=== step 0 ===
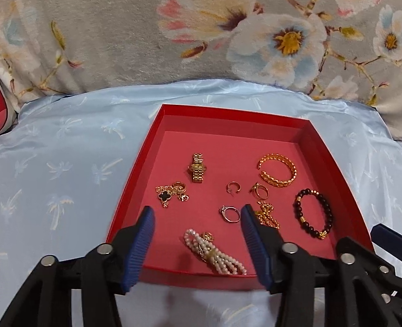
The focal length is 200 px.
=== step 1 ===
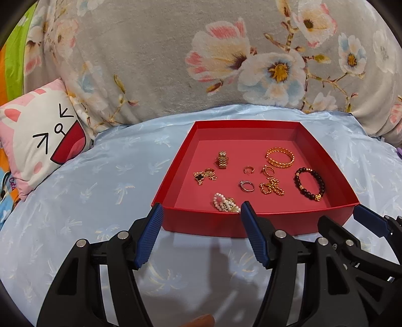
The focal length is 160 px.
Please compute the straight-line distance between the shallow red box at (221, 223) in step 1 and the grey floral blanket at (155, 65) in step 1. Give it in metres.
about 0.424 m
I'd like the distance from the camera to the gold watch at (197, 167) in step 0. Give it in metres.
about 0.255 m
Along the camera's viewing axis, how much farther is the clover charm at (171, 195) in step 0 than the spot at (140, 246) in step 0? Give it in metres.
about 0.141 m
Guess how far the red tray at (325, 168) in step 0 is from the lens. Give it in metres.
about 0.246 m
